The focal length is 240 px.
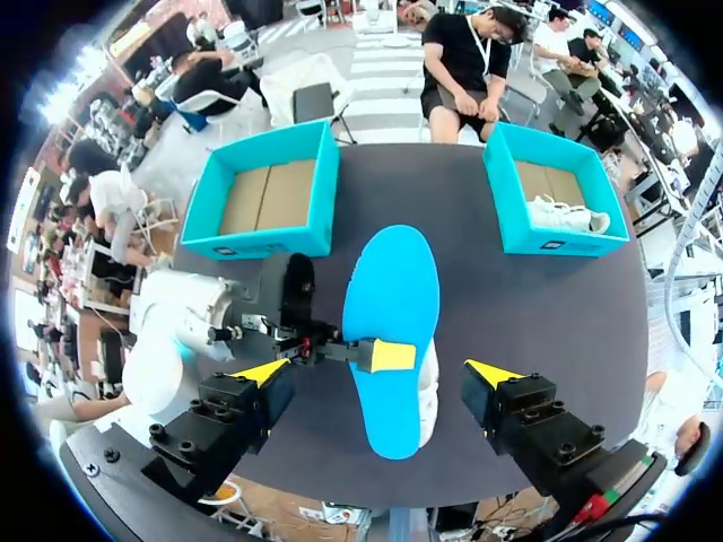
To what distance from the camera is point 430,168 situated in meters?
0.57

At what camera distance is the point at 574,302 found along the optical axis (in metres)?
0.46

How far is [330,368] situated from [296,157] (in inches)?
22.16

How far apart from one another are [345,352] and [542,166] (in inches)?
29.99

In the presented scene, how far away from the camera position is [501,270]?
0.50 metres

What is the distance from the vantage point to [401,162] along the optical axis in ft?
1.90

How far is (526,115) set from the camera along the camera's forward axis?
1.54m

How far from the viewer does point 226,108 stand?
1.23 metres

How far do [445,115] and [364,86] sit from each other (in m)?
1.47

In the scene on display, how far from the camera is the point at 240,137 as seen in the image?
1.66 m

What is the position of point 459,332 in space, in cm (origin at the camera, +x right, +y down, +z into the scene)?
(17.3, 11.7, 47.8)

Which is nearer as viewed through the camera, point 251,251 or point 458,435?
point 458,435

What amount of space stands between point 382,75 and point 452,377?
2624 mm

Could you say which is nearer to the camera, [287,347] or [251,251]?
[287,347]

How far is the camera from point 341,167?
1.935 ft

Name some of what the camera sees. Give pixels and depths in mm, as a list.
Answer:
- insole (390, 305): 218 mm

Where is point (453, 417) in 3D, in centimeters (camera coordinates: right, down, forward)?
(16.4, 30.4, 43.6)
